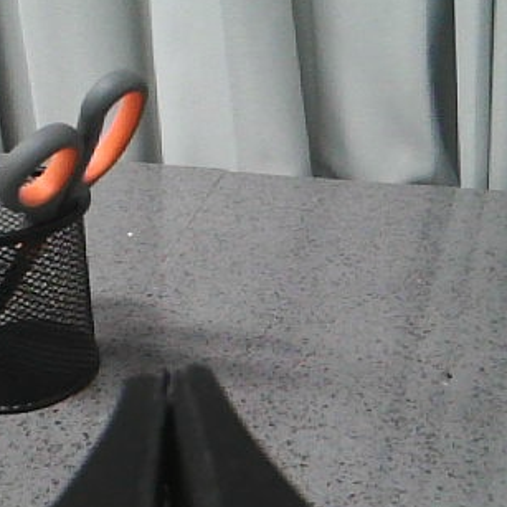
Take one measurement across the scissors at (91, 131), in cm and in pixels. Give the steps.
Physical size ≈ 7.4 cm
Opposite edges: (7, 207), (145, 84)
Size in the image = sqrt((145 - 7)^2 + (207 - 84)^2) = 185 px
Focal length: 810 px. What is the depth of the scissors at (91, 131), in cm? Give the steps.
Depth = focal length * physical size / size in the image = 810 * 7.4 / 185 = 32.4 cm
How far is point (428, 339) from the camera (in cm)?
43.6
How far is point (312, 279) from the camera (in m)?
0.50
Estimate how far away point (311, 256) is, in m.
0.53
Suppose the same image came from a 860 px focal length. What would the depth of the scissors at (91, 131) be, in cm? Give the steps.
Depth = focal length * physical size / size in the image = 860 * 7.4 / 185 = 34.4 cm
